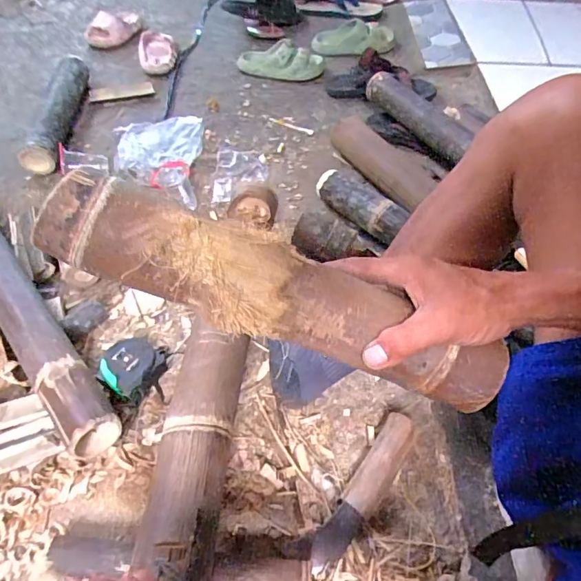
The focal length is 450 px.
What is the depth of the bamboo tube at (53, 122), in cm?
96.2
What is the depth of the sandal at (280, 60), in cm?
115.6
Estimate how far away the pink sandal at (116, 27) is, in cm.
121.6
